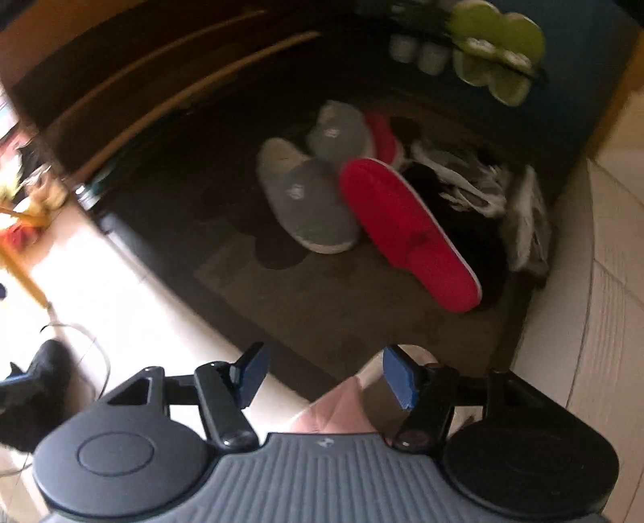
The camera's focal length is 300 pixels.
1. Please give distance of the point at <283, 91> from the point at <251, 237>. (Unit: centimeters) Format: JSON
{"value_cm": 53.9}
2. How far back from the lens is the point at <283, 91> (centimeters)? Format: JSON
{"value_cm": 74.7}
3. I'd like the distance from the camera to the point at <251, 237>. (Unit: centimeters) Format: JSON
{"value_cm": 50.0}
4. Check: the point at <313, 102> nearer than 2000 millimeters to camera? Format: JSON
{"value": true}
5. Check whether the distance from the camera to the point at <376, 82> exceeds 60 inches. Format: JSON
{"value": false}
